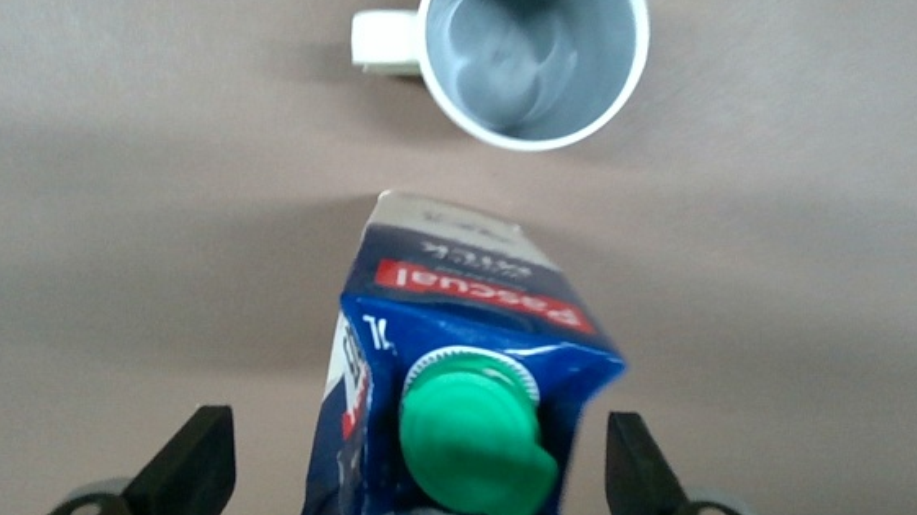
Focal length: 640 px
The gripper-frame move from the fingertips to the cup @ (x=536, y=30) is 5 cm right, 14 cm up and 16 cm forward.
The end-effector-frame vertical offset from the gripper line to the milk @ (x=473, y=314) comes out to 4 cm up.
Aligning the TCP with the milk @ (x=473, y=314) requires a shift to the right.
